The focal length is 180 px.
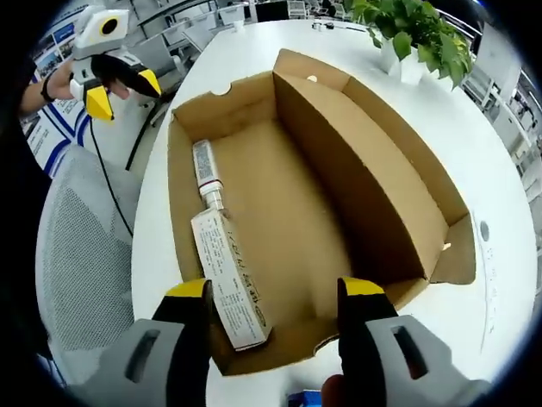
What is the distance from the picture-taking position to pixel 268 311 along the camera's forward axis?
0.164 meters

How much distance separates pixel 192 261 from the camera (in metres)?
0.131

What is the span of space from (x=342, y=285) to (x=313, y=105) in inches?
6.32

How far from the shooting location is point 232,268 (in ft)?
0.425

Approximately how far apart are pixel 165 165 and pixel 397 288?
352 millimetres

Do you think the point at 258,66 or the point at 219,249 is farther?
the point at 258,66

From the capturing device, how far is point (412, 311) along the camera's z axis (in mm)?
137

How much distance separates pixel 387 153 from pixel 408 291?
146 mm

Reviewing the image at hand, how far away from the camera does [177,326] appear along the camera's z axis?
0.177ft

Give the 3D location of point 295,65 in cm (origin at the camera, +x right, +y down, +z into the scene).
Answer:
(3.6, -20.1, 20.7)

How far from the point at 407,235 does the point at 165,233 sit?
27.2cm

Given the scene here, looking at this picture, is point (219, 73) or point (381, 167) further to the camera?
point (219, 73)

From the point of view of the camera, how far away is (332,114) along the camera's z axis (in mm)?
163

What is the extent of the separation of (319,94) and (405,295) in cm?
23.1

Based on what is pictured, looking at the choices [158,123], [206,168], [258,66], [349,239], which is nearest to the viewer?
[349,239]

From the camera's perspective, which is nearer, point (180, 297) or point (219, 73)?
point (180, 297)

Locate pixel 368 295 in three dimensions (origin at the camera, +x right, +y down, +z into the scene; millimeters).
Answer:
(50, 48, 76)

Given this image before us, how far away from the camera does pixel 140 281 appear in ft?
0.639

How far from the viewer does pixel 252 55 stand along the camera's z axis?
1.483 feet

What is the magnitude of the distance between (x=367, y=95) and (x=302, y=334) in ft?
1.094

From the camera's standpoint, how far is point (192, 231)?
15.5 cm

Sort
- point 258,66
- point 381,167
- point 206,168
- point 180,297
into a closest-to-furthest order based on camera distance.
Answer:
point 180,297 → point 381,167 → point 206,168 → point 258,66

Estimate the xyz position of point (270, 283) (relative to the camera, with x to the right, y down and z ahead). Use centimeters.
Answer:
(-0.1, 8.3, 17.7)
